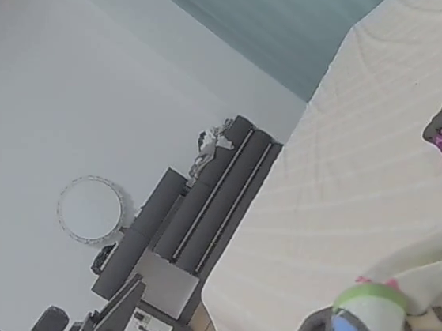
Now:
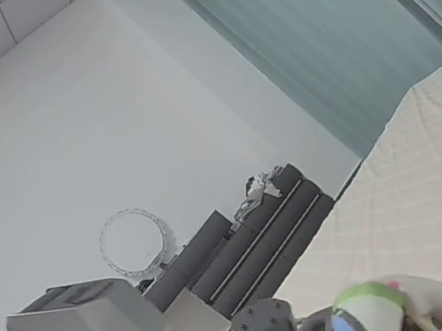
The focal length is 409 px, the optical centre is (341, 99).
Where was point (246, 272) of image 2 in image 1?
[206, 225]
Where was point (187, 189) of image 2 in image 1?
[137, 149]
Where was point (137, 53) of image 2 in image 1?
[76, 17]
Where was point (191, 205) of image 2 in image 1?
[144, 166]
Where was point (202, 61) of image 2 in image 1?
[143, 19]
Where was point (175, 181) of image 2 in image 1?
[126, 143]
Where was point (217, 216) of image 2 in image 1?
[171, 174]
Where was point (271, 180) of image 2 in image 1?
[223, 133]
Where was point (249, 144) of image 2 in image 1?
[197, 100]
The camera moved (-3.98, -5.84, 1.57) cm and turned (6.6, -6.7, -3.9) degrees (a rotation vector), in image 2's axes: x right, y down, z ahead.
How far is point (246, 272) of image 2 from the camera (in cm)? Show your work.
In image 1: (206, 225)
Lens distortion: too large to triangulate
Depth: about 267.4 cm
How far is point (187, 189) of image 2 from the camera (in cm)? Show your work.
In image 1: (137, 149)
Lens distortion: too large to triangulate
Depth: about 306.0 cm
